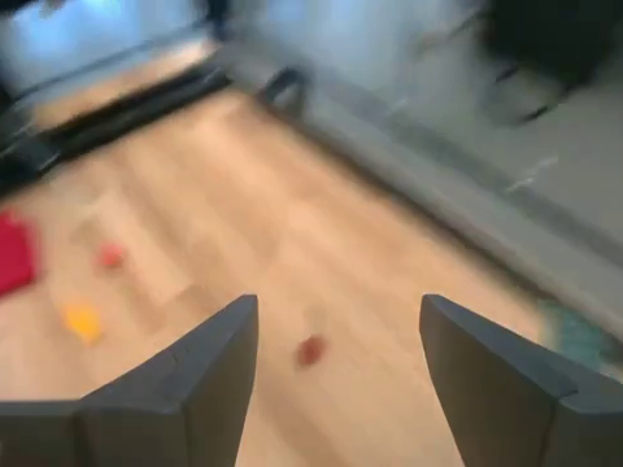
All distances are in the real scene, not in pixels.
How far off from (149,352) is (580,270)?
62.01 inches

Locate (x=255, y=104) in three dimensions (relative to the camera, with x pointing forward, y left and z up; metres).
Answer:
(0.691, 0.093, 0.213)

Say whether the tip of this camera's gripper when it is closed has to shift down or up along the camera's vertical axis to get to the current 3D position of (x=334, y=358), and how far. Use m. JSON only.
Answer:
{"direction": "down", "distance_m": 0.102}

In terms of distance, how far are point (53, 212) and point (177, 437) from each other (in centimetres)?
58.7

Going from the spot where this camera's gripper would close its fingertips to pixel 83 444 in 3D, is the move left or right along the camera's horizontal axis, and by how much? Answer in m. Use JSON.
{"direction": "left", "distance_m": 0.028}

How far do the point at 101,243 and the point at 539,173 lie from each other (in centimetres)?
183.1

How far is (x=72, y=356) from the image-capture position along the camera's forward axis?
1.359 feet

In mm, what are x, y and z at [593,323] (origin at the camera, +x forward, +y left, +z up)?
(421, -284, -91)

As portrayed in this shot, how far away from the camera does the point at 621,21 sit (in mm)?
1903

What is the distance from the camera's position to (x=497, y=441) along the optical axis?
0.073 m

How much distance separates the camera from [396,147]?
1.960m

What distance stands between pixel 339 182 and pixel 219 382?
506 mm

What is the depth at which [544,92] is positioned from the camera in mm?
2191

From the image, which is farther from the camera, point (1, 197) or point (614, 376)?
point (1, 197)

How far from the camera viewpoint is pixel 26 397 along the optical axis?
38.8 cm

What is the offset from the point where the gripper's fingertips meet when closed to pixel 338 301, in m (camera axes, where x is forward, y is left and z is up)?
(0.339, -0.019, -0.053)

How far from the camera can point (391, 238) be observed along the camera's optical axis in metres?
0.502

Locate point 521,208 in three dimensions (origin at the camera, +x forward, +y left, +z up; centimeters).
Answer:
(170.0, -84.7, 10.2)

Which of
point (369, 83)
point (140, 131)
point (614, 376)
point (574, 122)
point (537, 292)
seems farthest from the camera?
point (369, 83)

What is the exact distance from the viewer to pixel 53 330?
1.420ft

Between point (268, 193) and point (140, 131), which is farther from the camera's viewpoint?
point (140, 131)

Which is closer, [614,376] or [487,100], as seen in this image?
[614,376]

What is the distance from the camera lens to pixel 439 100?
218.7 centimetres

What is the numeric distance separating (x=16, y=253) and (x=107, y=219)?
0.347 ft

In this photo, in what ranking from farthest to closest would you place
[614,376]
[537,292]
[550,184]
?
[550,184] > [537,292] > [614,376]

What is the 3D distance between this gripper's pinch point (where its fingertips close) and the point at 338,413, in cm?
30.1

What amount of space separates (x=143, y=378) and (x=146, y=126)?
0.667m
